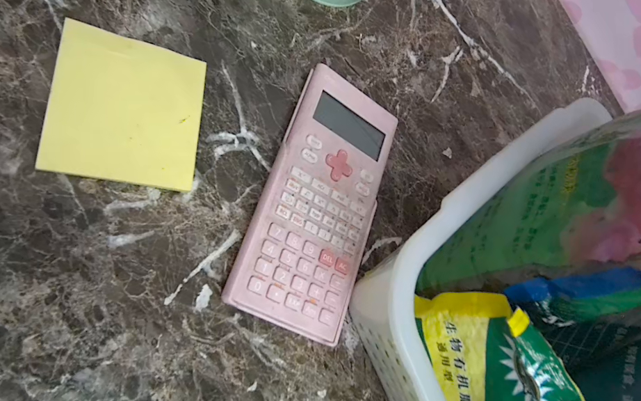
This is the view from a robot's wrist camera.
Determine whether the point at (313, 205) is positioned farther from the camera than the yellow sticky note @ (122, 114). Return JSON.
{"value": true}

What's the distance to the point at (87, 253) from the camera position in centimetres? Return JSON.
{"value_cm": 25.3}

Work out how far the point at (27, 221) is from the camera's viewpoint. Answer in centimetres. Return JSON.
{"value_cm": 24.2}

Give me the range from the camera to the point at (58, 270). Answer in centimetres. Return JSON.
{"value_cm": 24.7}

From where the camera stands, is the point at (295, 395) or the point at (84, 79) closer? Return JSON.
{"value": "point at (84, 79)"}

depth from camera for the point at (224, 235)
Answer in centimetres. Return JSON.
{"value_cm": 29.0}

